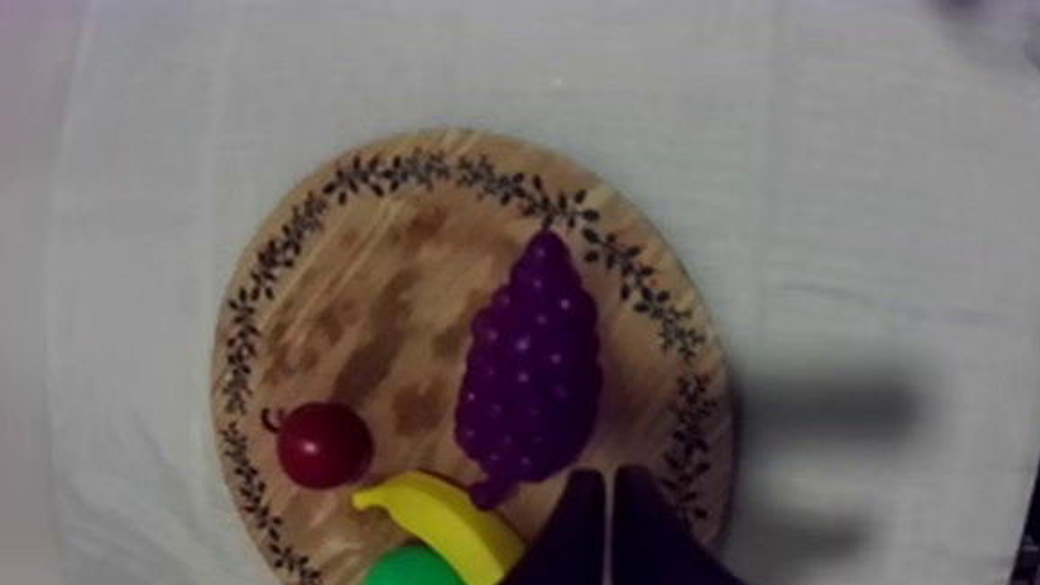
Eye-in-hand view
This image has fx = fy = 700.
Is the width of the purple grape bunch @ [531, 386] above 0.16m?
no
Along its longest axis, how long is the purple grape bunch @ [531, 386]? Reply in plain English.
About 0.121m.
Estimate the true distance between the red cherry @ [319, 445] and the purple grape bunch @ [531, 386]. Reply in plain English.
The distance is about 0.132m.
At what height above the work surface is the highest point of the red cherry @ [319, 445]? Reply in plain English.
It reaches 0.046m.
